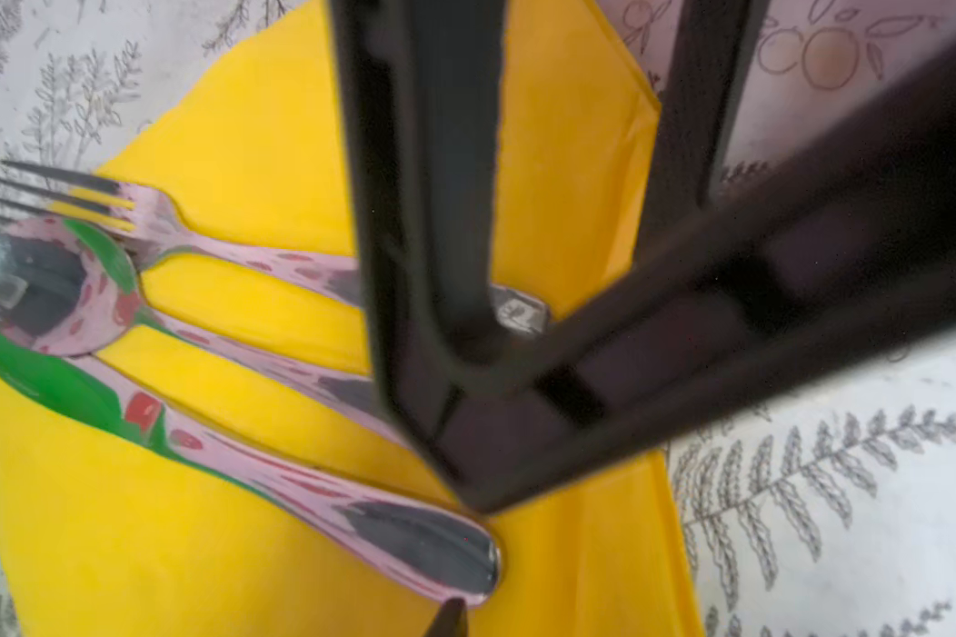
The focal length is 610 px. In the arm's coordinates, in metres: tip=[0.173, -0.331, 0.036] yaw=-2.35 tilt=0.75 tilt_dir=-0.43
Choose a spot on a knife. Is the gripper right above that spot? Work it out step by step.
Knife: pixel (247, 464)
Going straight down, the gripper lands at: (602, 594)
Gap right in the picture ~ -0.086 m
Gap up in the picture ~ 0.022 m
Picture right, in the arm's axes = (cos(yaw), sin(yaw)) = (cos(-2.35), sin(-2.35)) = (-0.703, -0.711)
Picture up, in the arm's axes = (-sin(yaw), cos(yaw)) = (0.711, -0.703)
Move = gap right * picture right + gap up * picture up = -0.086 * (-0.703, -0.711) + 0.022 * (0.711, -0.703) = (0.076, 0.046) m
New position = tip + move = (0.173, -0.331) + (0.076, 0.046) = (0.249, -0.285) m
Distance to move = sqrt(0.076**2 + 0.046**2) = 0.089 m
Lined up (within 0.02 m)? 0.089 >= 0.02, so no
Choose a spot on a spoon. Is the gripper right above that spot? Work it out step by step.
Spoon: pixel (40, 284)
Going straight down, the gripper lands at: (602, 594)
Gap right in the picture ~ -0.143 m
Gap up in the picture ~ 0.064 m
Picture right, in the arm's axes = (cos(yaw), sin(yaw)) = (cos(-2.35), sin(-2.35)) = (-0.703, -0.711)
Picture up, in the arm's axes = (-sin(yaw), cos(yaw)) = (0.711, -0.703)
Move = gap right * picture right + gap up * picture up = -0.143 * (-0.703, -0.711) + 0.064 * (0.711, -0.703) = (0.146, 0.057) m
New position = tip + move = (0.173, -0.331) + (0.146, 0.057) = (0.319, -0.274) m
Distance to move = sqrt(0.146**2 + 0.057**2) = 0.157 m
Lined up (within 0.02 m)? 0.157 >= 0.02, so no
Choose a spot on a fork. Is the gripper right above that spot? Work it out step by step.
Fork: pixel (172, 223)
Going straight down, the gripper lands at: (602, 594)
Gap right in the picture ~ -0.120 m
Gap up in the picture ~ 0.081 m
Picture right, in the arm's axes = (cos(yaw), sin(yaw)) = (cos(-2.35), sin(-2.35)) = (-0.703, -0.711)
Picture up, in the arm's axes = (-sin(yaw), cos(yaw)) = (0.711, -0.703)
Move = gap right * picture right + gap up * picture up = -0.120 * (-0.703, -0.711) + 0.081 * (0.711, -0.703) = (0.142, 0.028) m
New position = tip + move = (0.173, -0.331) + (0.142, 0.028) = (0.315, -0.303) m
Distance to move = sqrt(0.142**2 + 0.028**2) = 0.145 m
Lined up (within 0.02 m)? 0.145 >= 0.02, so no
